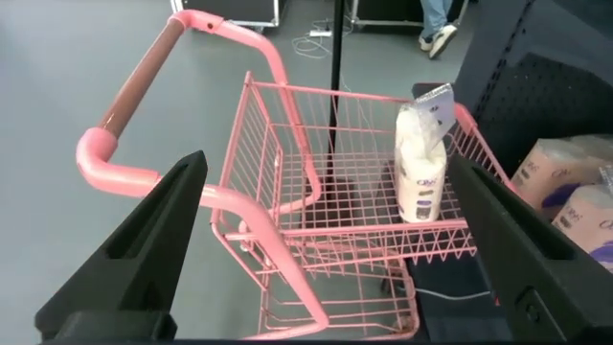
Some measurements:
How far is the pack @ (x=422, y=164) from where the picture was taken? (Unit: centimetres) About 50.1 centimeters.
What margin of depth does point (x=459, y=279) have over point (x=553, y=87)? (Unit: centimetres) About 37.8 centimeters.
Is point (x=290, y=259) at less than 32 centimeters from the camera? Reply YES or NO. NO.
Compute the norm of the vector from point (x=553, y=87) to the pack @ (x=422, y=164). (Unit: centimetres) About 35.8 centimeters.
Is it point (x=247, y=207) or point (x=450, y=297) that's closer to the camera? Point (x=247, y=207).
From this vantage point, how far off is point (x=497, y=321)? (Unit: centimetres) About 90.7 centimeters.
